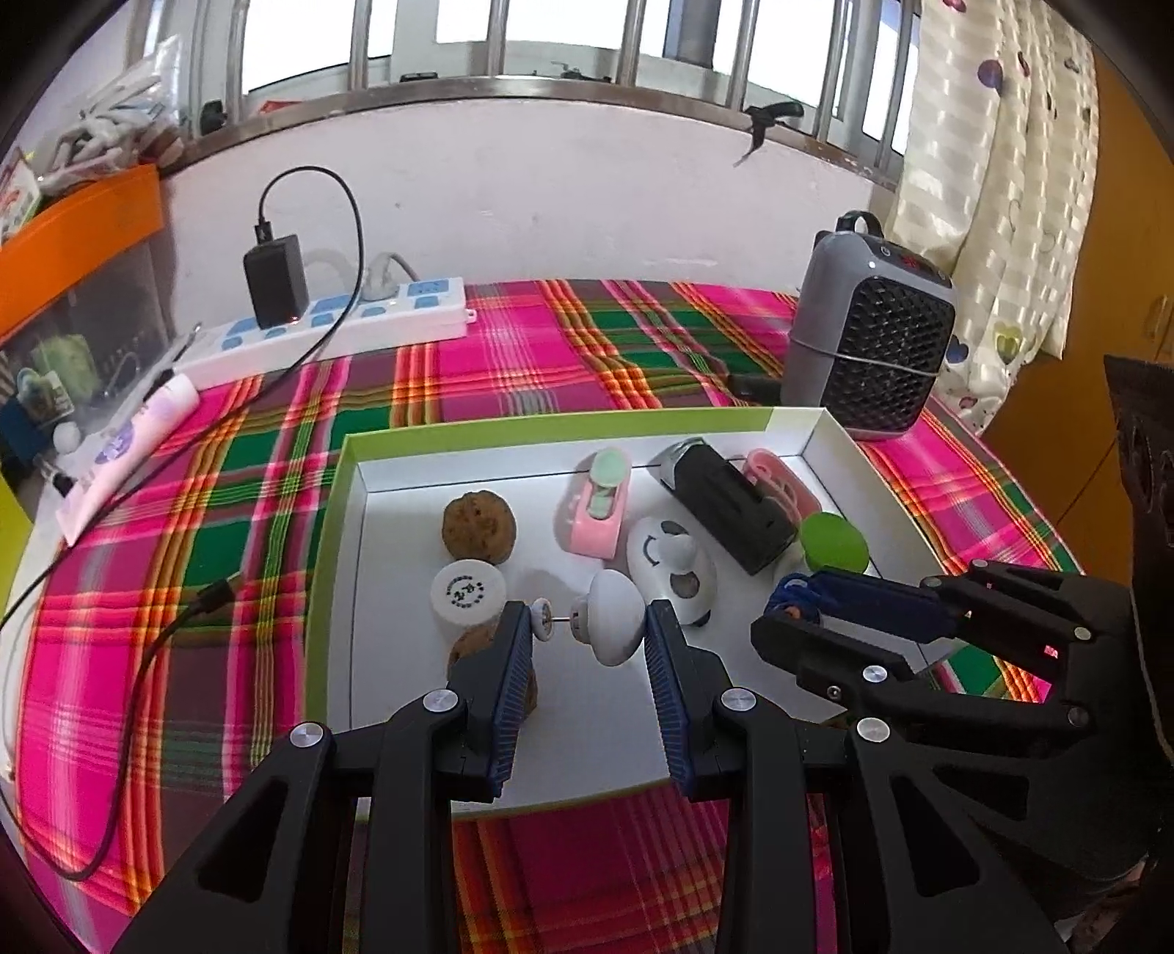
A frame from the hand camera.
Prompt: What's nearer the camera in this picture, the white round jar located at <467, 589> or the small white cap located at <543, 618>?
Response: the small white cap

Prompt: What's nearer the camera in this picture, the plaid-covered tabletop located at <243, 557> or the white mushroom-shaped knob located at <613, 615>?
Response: the white mushroom-shaped knob

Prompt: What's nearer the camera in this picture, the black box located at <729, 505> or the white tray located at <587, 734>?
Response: the white tray

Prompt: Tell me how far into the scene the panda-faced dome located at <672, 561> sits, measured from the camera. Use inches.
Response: 6.2in

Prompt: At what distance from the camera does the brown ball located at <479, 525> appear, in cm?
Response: 16.0cm

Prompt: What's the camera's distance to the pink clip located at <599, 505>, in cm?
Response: 17.7cm

